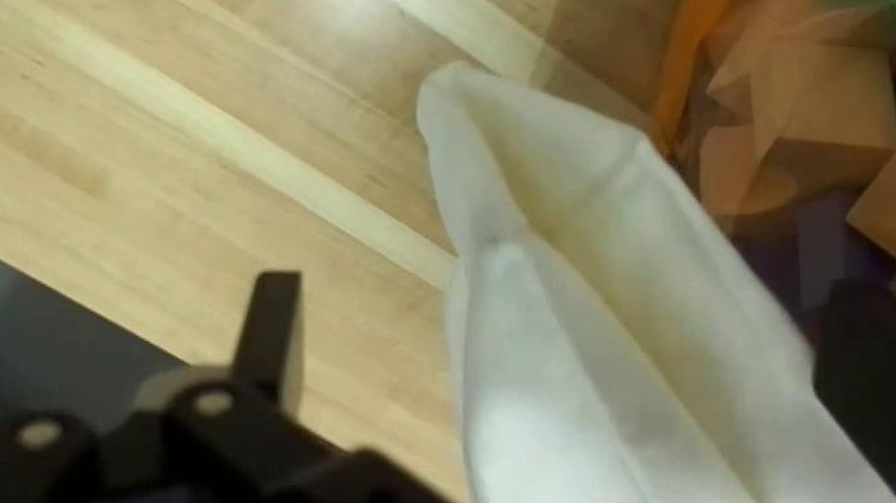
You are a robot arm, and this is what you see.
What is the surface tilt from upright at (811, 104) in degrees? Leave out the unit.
33
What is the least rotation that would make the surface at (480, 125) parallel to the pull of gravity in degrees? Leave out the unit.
15
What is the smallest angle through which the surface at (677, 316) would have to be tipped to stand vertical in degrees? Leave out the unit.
40
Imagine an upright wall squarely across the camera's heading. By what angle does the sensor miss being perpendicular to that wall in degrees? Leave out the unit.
45
